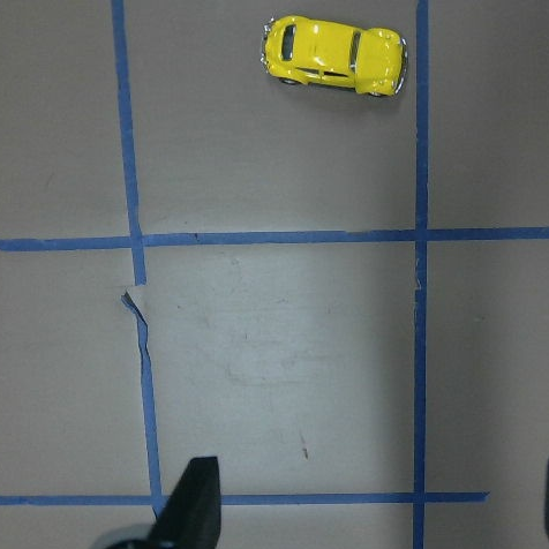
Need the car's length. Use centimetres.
Maybe 11.4 centimetres.
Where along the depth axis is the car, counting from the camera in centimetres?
The camera is 40.4 centimetres from the car.
